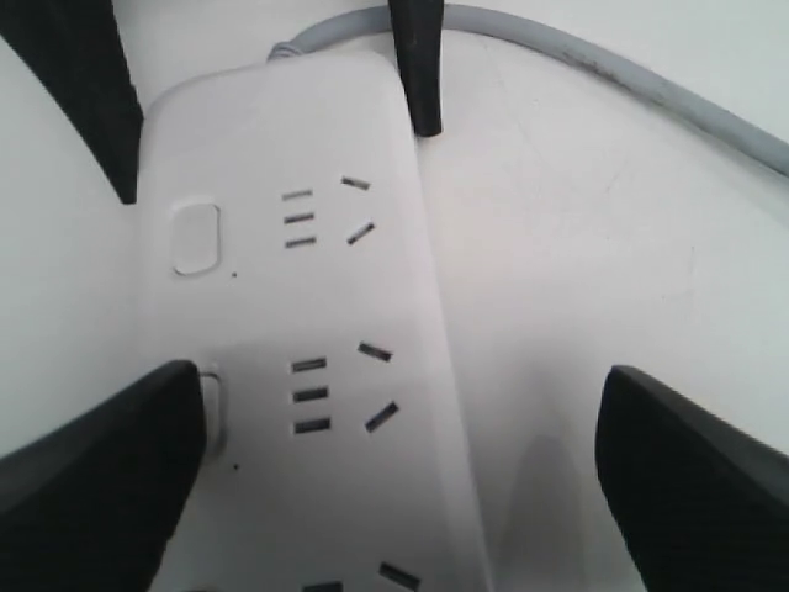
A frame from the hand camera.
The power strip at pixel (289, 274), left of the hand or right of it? left
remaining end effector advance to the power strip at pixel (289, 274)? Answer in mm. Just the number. 19
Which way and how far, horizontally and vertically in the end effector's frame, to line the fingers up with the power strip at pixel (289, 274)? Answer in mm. 23 to the left / 28 up
